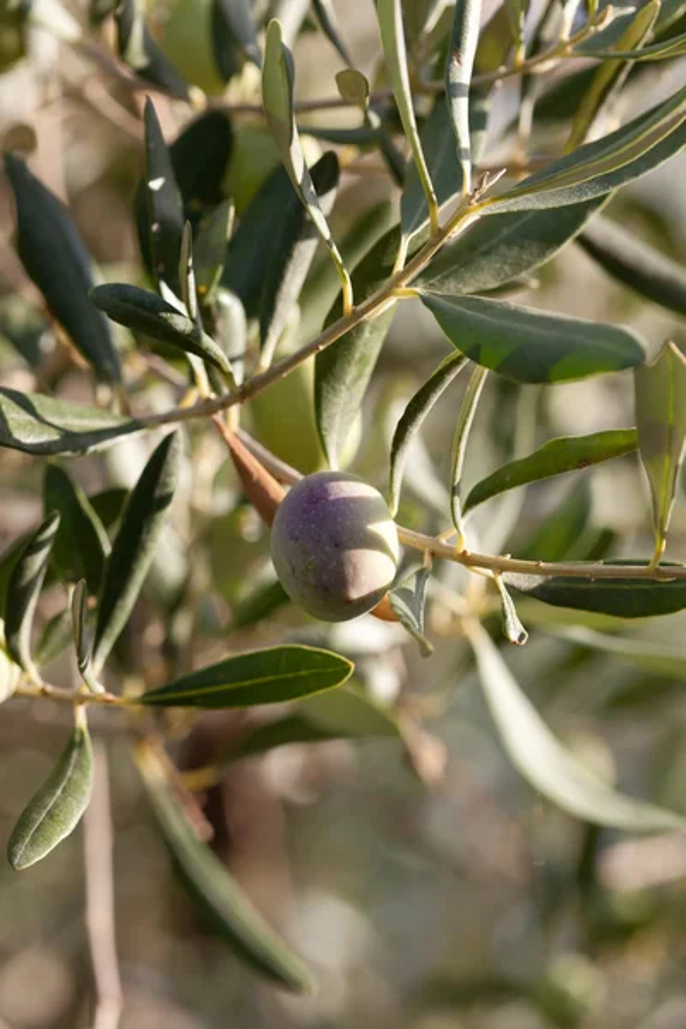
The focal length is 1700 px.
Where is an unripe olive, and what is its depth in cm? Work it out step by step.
Location: (335, 546)
Edges: (324, 472), (343, 619)
Size in the image = sqrt((343 - 324)^2 + (619 - 472)^2) = 148 px
True size: about 2.0 cm
Distance from the camera = focal length * true size / size in the image = 1700 * 2.0 / 148 = 23.0 cm
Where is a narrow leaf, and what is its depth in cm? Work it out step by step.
Location: (290, 136)
Edges: (270, 23), (349, 300)
Size in the image = sqrt((349 - 270)^2 + (300 - 23)^2) = 288 px
True size: about 3.8 cm
Distance from the camera = focal length * true size / size in the image = 1700 * 3.8 / 288 = 22.4 cm
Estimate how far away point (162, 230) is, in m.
0.26
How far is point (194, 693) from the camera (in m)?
0.26
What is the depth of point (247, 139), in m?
0.33
